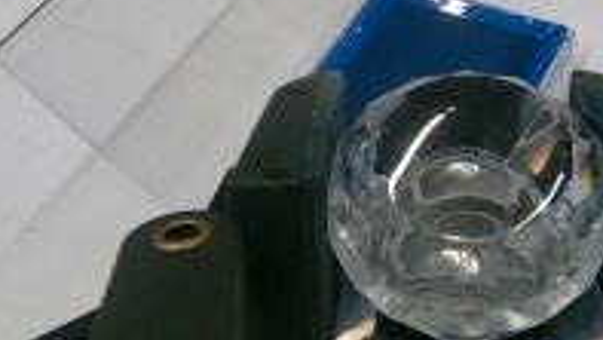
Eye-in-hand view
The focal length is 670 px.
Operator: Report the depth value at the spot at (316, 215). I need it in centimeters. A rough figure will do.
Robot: 9
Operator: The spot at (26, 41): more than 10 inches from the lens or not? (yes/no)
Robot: no
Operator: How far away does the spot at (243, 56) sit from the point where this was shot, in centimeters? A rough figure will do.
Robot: 26
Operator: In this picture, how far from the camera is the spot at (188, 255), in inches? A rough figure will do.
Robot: 3
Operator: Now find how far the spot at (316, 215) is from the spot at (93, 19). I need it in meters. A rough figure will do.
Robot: 0.15
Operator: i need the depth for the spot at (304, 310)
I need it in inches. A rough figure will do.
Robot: 3
